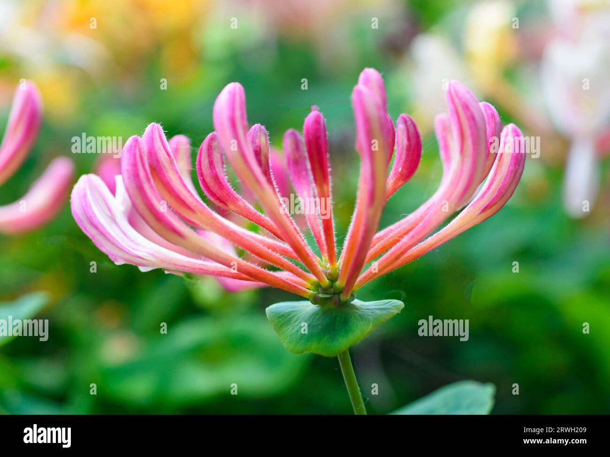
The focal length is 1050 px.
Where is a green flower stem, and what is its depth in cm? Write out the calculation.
Pixel: (351, 383)
Opposite edges: (342, 352), (360, 414)
Size in the image = √((360 − 342)² + (414 − 352)²) = 65 px
Real size ≈ 1.1 cm
Distance from the camera = focal length × real size ÷ size in the image = 1050 × 1.1 ÷ 65 = 17.8 cm
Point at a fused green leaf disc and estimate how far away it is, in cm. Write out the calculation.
Pixel: (327, 324)
Opposite edges: (275, 330), (400, 312)
Size in the image = √((400 − 275)² + (330 − 312)²) = 126 px
Real size ≈ 2.1 cm
Distance from the camera = focal length × real size ÷ size in the image = 1050 × 2.1 ÷ 126 = 17.5 cm
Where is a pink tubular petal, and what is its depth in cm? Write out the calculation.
Pixel: (366, 185)
Opposite edges: (345, 299), (374, 94)
Size in the image = √((374 − 345)² + (299 − 94)²) = 207 px
Real size ≈ 3.2 cm
Distance from the camera = focal length × real size ÷ size in the image = 1050 × 3.2 ÷ 207 = 16.2 cm
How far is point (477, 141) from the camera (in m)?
0.168
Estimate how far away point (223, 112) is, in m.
0.163
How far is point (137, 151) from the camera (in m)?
0.170
